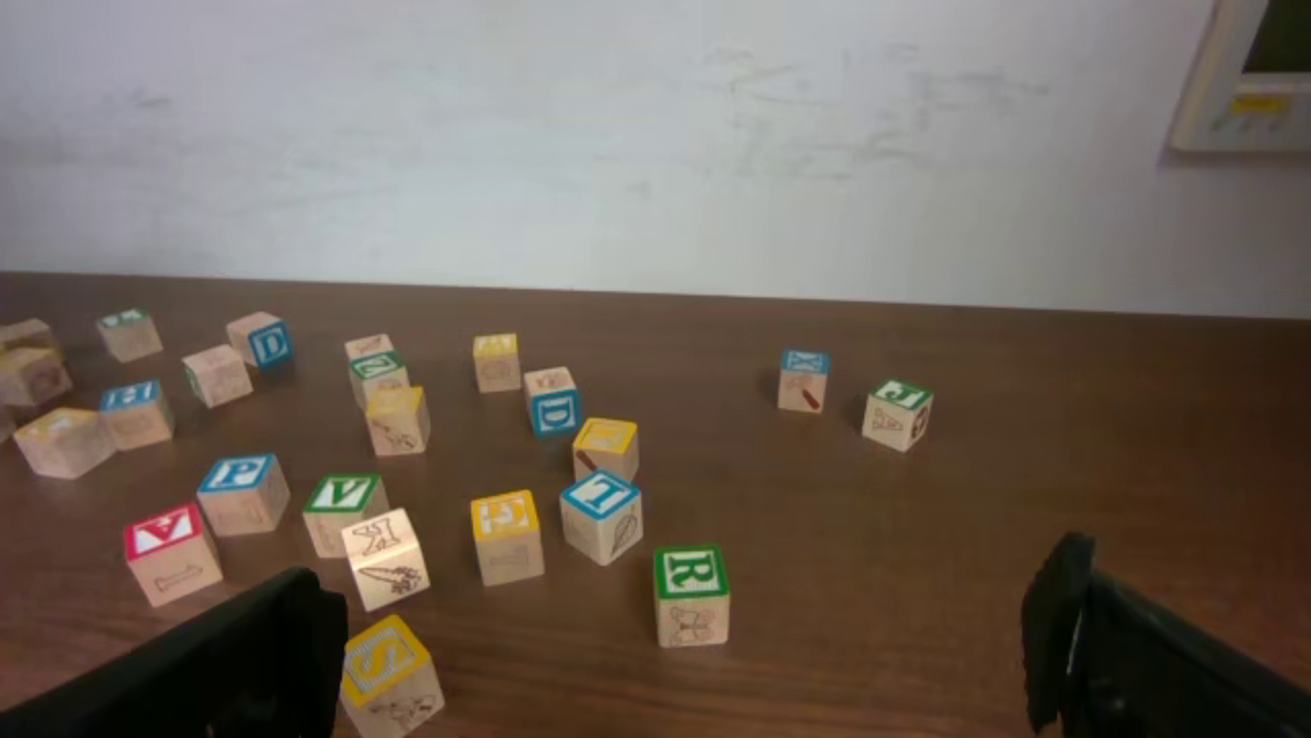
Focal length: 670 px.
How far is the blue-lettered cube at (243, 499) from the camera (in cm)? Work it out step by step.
True size ≈ 4.1 cm
Opposite edges: (239, 458), (247, 534)
Size in pixels = sqrt((247 - 239)^2 + (534 - 458)^2) = 76 px
Depth = focal length * true size / size in pixels = 670 * 4.1 / 76 = 36.1 cm
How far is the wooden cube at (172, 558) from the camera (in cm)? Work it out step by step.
True size ≈ 4.0 cm
Opposite edges: (155, 516), (186, 592)
Size in pixels = sqrt((186 - 155)^2 + (592 - 516)^2) = 82 px
Depth = focal length * true size / size in pixels = 670 * 4.0 / 82 = 32.7 cm
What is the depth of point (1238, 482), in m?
0.39
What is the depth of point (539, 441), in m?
0.43
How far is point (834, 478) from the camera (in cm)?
39.3
